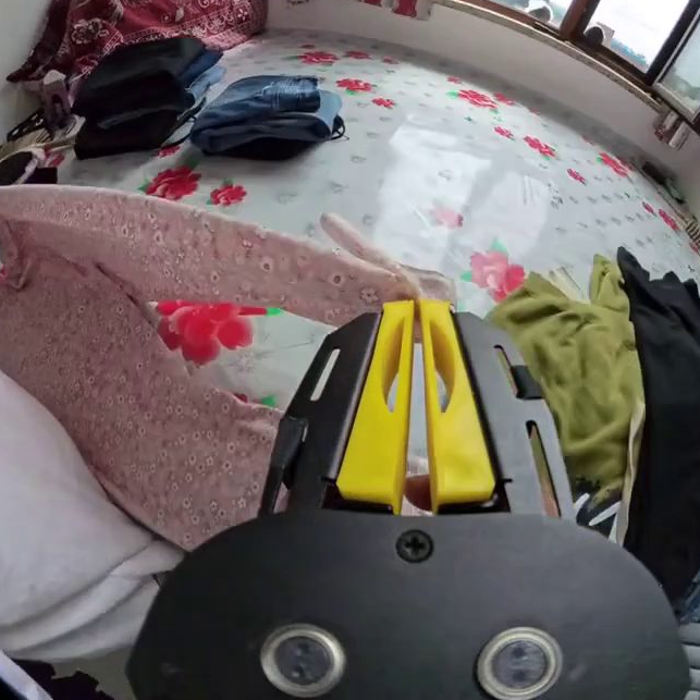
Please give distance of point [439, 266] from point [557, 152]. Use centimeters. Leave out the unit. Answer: 88.8
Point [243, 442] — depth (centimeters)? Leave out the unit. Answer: 37.1
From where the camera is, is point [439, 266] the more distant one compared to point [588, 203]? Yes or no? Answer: no
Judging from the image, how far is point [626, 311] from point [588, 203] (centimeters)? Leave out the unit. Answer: 47.3
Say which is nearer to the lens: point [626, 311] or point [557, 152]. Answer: point [626, 311]
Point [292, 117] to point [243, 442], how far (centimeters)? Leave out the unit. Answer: 60.6
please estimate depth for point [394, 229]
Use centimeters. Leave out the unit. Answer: 54.9
